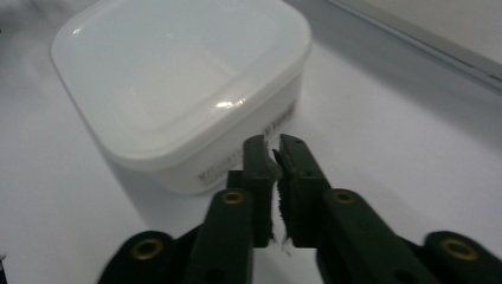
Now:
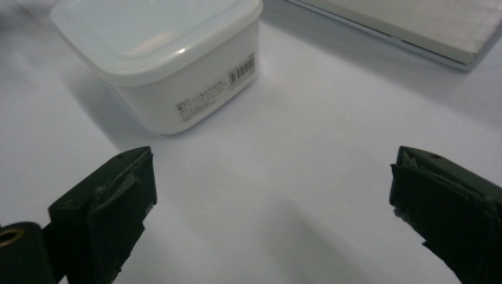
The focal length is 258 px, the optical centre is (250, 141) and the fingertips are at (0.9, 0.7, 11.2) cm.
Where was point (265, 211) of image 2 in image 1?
out of view
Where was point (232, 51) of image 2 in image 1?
[269, 108]
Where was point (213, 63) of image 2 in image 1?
[245, 126]
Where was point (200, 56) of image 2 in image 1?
[230, 127]
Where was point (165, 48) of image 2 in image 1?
[189, 117]
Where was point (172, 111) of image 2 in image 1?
[193, 181]
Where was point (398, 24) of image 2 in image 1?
[487, 53]
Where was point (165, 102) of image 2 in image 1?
[185, 174]
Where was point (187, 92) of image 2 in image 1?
[212, 161]
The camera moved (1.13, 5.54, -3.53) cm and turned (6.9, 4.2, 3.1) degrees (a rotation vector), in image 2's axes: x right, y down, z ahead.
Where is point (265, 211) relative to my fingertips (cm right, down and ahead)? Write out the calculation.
Match in image 1: out of view, so can't triangulate
Depth by eye ≈ 15.1 cm
Right of the camera = (x − centre x) × depth ÷ focal length = (265 − 250) × 15.1 ÷ 258 = 0.9 cm
Down from the camera = (y − centre y) × depth ÷ focal length = (211 − 141) × 15.1 ÷ 258 = 4.1 cm
Offset = (right, down, depth) − fingertips = (0.9, 4.1, 15.1) − (0.9, 0.7, 11.2) = (0.0, 3.4, 3.9) cm
Between the fingers? no
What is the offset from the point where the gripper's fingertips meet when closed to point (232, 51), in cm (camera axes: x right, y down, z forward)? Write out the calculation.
Match in image 1: (269, 108)
Lens distortion: small
Corrected for the turn = (269, 108) rotated by (-6.9, -4.2, -3.1) degrees = (249, 139)
Shift in y = 139 − 51 = 88 px
Pixels from centre = 139 − 141 = -2 px
Depth = (focal length × move down − pixels from centre × move ahead) ÷ shift = (258 × 5.54 − (-2) × (-3.53)) ÷ 88 = (1429.32 − 7.06) ÷ 88 = 1422.26 ÷ 88 = 16.2 cm
Right of the camera = (x − centre x) × depth ÷ focal length = (232 − 250) × 16.2 ÷ 258 = -1.1 cm
Down from the camera = (y − centre y) × depth ÷ focal length = (51 − 141) × 16.2 ÷ 258 = -5.7 cm
Offset = (right, down, depth) − fingertips = (-1.1, -5.7, 16.2) − (0.9, 0.7, 11.2) = (-2.0, -6.4, 5.0) cm
Between the fingers? no
